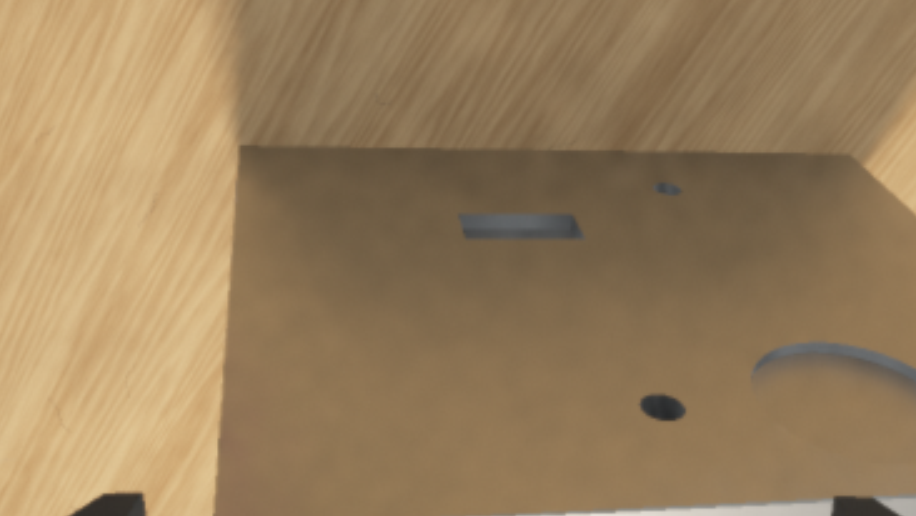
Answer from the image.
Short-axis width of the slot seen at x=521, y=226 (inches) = 0.6
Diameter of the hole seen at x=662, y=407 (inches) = 0.4
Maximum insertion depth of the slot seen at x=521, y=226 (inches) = 0.2
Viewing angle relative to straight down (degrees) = 30
